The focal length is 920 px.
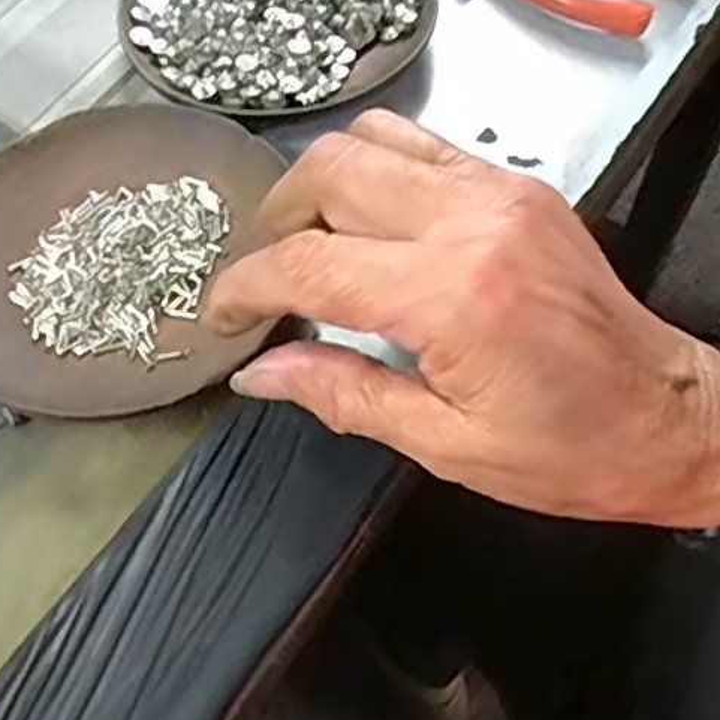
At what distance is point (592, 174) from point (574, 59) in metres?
0.06

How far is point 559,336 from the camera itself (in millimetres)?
197

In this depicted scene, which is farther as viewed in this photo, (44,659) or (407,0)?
(407,0)

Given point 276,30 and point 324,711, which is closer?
point 276,30

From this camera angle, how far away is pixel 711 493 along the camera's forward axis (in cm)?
21.3

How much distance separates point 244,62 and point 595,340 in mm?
173

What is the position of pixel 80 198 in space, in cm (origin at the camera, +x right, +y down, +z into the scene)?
(-9.0, -5.2, 29.0)

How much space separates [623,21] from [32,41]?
222 millimetres

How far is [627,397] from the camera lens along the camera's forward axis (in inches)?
8.00

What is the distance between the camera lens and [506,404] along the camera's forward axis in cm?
20.0

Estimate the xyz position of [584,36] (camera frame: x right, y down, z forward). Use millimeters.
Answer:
(83, -120, 339)

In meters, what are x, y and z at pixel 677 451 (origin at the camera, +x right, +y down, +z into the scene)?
(0.070, 0.020, 0.207)

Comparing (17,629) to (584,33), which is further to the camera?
(584,33)

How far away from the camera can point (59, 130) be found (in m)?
0.30

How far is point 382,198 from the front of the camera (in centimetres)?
21.3

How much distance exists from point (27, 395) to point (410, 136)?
122 mm

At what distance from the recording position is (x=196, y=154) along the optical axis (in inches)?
11.64

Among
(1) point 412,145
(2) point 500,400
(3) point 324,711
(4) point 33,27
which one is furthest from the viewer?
(3) point 324,711

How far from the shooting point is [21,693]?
0.21 meters

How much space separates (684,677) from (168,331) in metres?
0.26

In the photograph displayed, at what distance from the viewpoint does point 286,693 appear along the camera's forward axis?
32.59 inches

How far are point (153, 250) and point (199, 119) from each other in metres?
0.05

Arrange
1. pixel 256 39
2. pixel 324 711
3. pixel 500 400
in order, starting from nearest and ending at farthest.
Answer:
pixel 500 400, pixel 256 39, pixel 324 711
